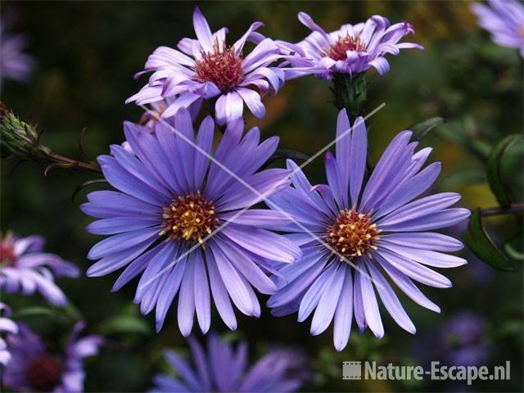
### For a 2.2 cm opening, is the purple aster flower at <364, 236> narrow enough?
No

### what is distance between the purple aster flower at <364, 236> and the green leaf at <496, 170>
About 3.4 cm

